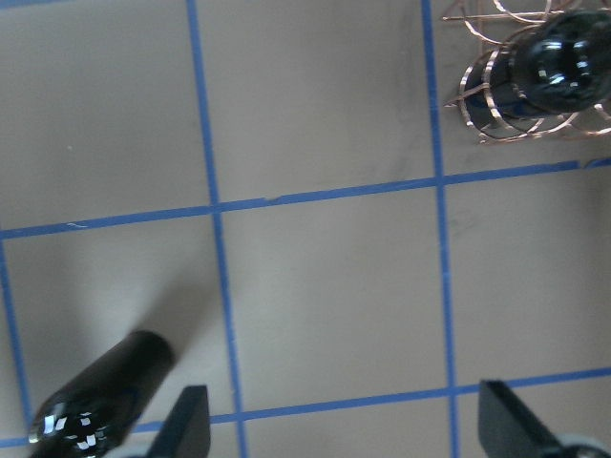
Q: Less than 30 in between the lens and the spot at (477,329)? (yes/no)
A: yes
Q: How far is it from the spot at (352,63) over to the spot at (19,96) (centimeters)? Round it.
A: around 35 cm
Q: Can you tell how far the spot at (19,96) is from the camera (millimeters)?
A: around 464 mm
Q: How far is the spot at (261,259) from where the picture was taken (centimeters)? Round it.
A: around 49 cm
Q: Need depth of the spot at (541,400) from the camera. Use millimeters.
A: around 512 mm
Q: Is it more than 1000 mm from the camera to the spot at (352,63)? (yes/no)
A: no
